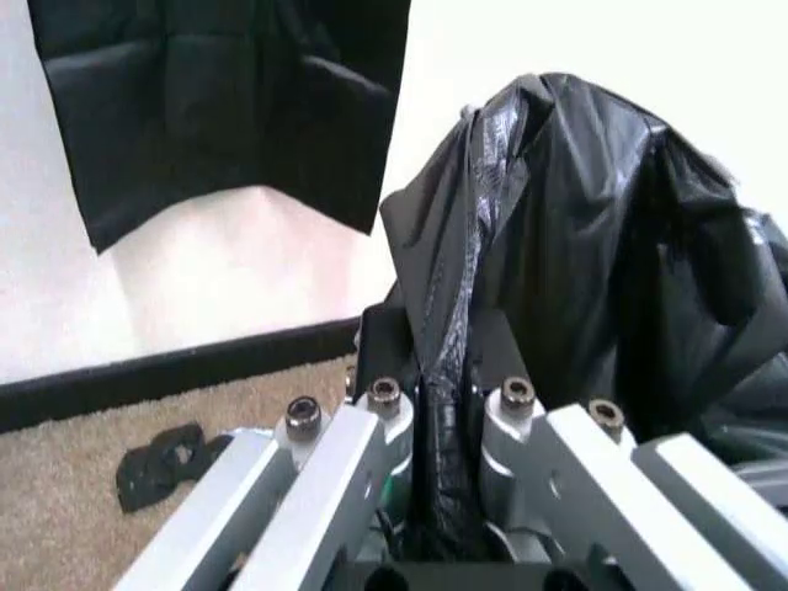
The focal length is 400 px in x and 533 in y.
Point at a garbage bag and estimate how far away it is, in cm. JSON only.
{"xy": [185, 99], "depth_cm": 34.1}
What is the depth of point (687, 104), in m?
0.57
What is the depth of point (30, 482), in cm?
40.4
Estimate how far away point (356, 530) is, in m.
0.07
